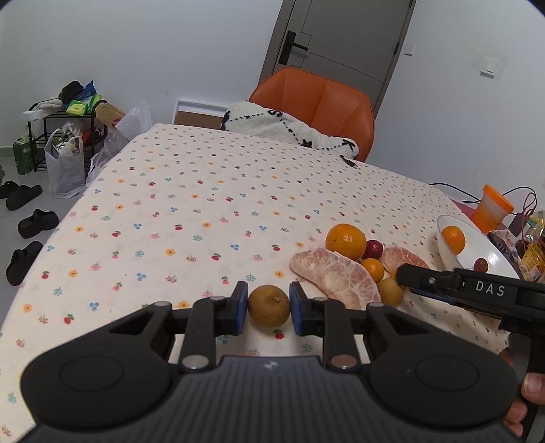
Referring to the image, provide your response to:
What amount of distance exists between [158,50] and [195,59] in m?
0.26

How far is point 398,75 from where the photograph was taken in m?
1.37

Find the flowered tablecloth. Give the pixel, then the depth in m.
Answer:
(191, 211), 0.238 m

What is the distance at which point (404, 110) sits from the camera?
1.34 m

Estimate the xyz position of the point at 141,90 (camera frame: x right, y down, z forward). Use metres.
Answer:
(-0.843, -0.897, 1.324)

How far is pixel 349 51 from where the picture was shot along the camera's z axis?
1332 mm

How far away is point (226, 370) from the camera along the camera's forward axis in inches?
2.19

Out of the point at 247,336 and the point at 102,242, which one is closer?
the point at 247,336

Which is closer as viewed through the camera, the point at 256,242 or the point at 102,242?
the point at 102,242

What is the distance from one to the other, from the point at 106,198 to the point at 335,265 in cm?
22.7

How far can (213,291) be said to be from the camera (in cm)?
17.3

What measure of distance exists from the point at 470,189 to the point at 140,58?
6.525ft

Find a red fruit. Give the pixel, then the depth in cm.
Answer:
[374,249], 23.8 cm

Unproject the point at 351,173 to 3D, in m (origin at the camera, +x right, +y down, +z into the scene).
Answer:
(0.151, -0.101, 0.451)

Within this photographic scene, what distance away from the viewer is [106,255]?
0.17 m

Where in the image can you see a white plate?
(494, 254)

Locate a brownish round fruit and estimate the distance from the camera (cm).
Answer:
(269, 305), 13.4 cm

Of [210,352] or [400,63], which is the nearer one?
[210,352]

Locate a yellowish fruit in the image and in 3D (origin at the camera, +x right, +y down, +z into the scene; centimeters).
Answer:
(390, 291), at (10.3, 5.5, 19.5)

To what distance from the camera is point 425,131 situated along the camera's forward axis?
1175 mm

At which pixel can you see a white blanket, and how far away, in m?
(290, 127), 0.800 m

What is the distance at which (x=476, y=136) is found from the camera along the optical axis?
0.83m

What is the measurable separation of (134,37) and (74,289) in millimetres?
1728
